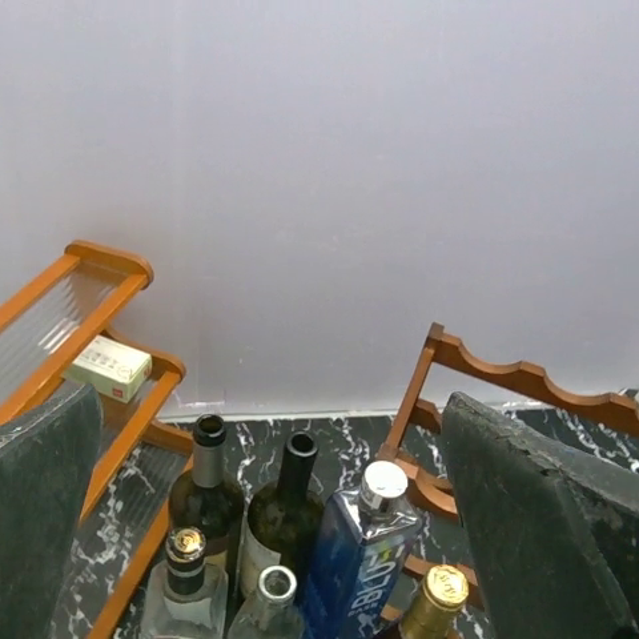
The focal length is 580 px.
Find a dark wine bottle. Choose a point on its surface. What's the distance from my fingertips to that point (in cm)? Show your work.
Where the fingertips would meet: at (267, 393), depth ≈ 14.9 cm
Dark wine bottle: at (207, 495), depth ≈ 52.5 cm
Forward = object depth - fingertip depth = 52.5 - 14.9 = 37.6 cm
Right of the fingertips ≈ -6.2 cm
Down from the fingertips ≈ 13.8 cm
Straight-line distance = sqrt(forward^2 + right^2 + down^2) = sqrt(37.6^2 + (-6.2)^2 + 13.8^2) = 40.5 cm
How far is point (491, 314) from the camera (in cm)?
86.3
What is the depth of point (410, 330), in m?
0.858
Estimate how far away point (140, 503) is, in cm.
74.4
